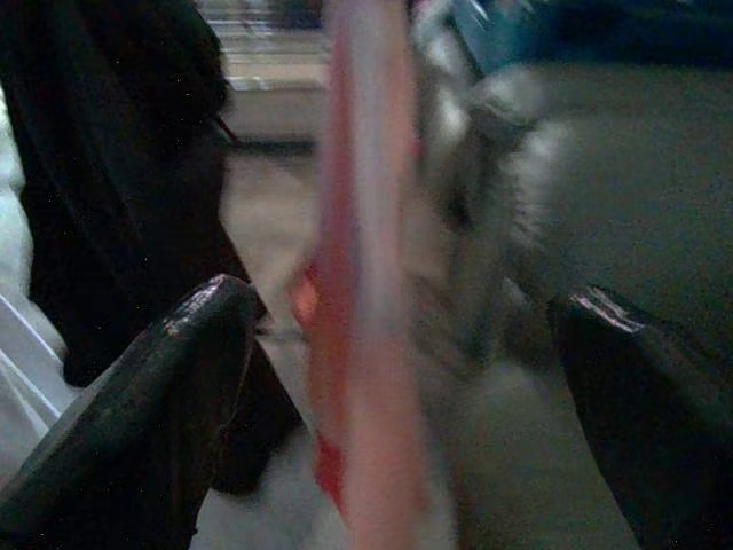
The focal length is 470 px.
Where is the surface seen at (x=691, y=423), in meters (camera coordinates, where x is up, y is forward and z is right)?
(-0.021, 0.062, 0.044)

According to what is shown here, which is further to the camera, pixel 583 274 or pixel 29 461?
pixel 583 274

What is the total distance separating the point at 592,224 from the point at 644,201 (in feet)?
0.123

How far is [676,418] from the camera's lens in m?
0.064

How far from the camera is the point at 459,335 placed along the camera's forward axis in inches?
32.93

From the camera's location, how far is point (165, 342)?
69 millimetres

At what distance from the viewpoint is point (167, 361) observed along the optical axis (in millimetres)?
66

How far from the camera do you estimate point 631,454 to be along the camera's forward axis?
0.243ft

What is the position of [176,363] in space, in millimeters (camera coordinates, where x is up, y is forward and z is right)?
(-14, 66, -27)

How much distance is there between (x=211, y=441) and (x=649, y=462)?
70mm

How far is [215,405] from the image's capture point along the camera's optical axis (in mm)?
80

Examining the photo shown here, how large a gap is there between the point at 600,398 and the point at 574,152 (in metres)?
0.319

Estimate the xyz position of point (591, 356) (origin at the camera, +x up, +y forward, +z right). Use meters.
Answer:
(-0.016, 0.085, 0.042)

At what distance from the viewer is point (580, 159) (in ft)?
1.149

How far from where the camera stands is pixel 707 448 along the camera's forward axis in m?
0.059

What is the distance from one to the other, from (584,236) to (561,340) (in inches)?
10.65

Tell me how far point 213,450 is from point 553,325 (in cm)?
7.2

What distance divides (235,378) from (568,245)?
30.8 centimetres

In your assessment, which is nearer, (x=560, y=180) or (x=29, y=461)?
(x=29, y=461)

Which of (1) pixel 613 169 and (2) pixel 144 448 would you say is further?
(1) pixel 613 169

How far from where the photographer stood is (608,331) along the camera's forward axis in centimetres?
7.9
